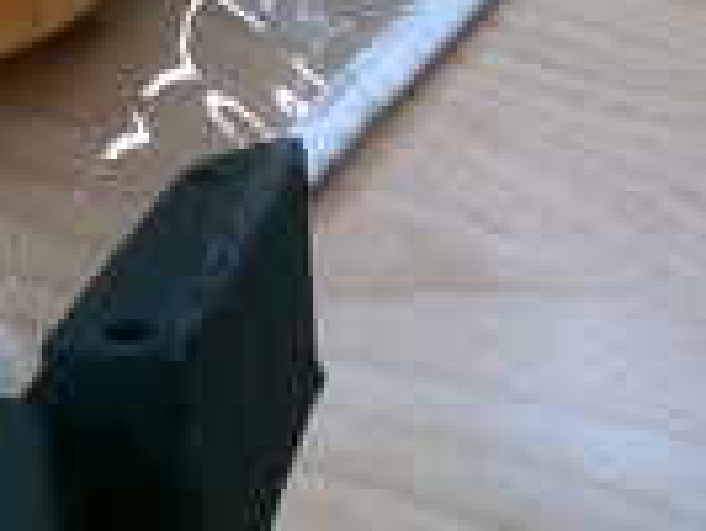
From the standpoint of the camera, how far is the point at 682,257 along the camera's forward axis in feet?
0.62

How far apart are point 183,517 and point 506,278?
4.99 inches

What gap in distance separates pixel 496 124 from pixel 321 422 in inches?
2.60

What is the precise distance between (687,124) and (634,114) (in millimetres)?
10

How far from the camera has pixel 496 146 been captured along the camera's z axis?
21.3 centimetres

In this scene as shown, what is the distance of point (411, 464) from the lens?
18.2 cm

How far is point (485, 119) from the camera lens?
8.57 inches

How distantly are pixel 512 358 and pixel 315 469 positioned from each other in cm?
3.6

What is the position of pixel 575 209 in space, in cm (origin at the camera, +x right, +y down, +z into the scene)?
(4.0, -1.0, 20.1)

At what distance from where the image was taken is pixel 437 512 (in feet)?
0.58

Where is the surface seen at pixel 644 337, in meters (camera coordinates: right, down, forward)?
(0.047, 0.012, 0.183)

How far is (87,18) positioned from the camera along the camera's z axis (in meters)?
0.26

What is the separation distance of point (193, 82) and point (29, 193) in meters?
0.04

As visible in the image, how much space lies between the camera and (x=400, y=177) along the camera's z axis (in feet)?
0.70

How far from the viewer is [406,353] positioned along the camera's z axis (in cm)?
19.4

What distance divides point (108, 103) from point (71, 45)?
2.2 centimetres

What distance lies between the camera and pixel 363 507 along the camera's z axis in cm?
18.1

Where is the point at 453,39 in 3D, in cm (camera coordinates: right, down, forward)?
(2.1, -4.5, 23.0)
